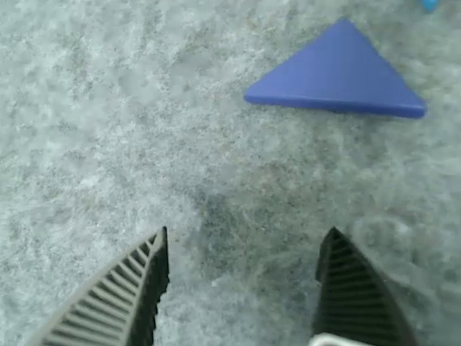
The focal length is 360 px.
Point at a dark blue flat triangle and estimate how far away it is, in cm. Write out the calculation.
Location: (335, 72)
Endpoints: (334, 111), (344, 19)
Size in pixels = sqrt((344 - 334)^2 + (111 - 19)^2) = 93 px
Real size ≈ 3.3 cm
Distance from the camera = focal length * real size / size in pixels = 360 * 3.3 / 93 = 12.8 cm
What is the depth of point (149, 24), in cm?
16.3
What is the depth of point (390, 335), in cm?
8.2
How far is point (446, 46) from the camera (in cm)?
12.6
